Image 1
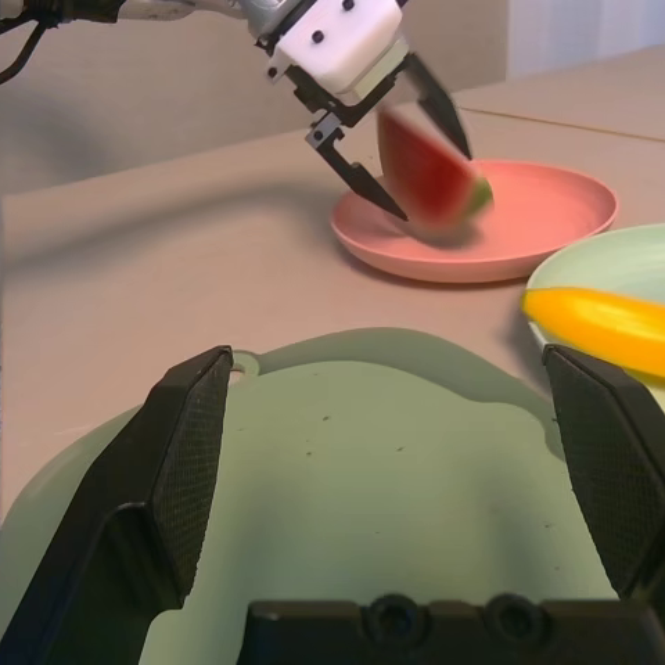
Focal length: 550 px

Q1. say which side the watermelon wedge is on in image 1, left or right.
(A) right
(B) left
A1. A

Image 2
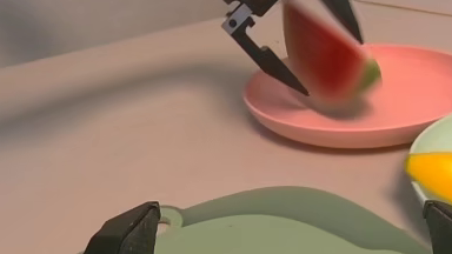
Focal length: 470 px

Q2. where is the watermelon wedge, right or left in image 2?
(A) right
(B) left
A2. A

